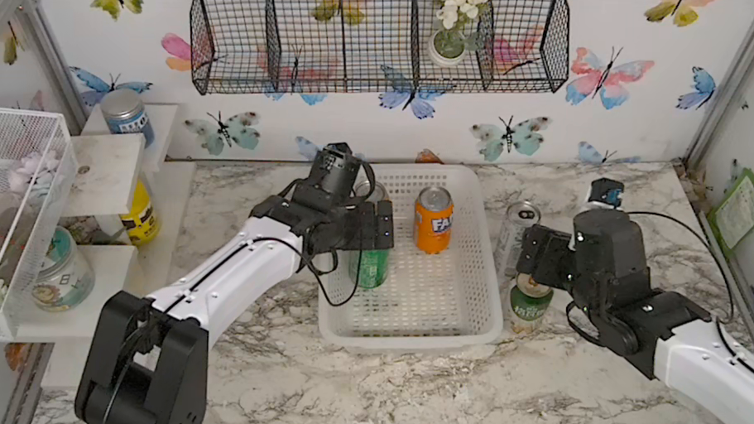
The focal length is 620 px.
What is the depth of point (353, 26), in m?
0.999
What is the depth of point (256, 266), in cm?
60.5
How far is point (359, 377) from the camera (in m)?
0.952
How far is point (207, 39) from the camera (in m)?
1.018
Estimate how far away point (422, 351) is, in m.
0.970
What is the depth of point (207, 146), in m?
1.246
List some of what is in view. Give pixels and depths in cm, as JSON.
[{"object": "white stepped shelf unit", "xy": [155, 162], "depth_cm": 102.1}, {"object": "white flower vase", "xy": [461, 15], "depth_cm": 90.8}, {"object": "green framed card", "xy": [746, 204], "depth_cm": 110.3}]
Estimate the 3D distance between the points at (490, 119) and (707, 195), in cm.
46.4
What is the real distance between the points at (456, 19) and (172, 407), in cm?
66.4
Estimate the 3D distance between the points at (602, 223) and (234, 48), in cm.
66.3
